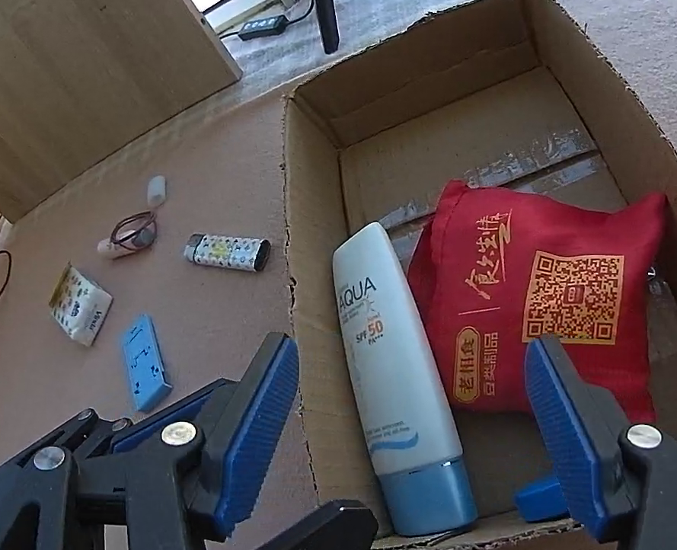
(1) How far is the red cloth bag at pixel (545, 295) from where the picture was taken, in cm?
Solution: roughly 16.2 cm
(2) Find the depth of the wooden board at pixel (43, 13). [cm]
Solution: roughly 38.8 cm
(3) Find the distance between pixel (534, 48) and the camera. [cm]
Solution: roughly 25.5 cm
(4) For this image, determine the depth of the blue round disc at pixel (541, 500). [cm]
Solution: roughly 14.0 cm
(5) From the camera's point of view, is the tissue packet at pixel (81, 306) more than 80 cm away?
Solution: nope
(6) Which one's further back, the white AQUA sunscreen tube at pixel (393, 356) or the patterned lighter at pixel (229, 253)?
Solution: the patterned lighter
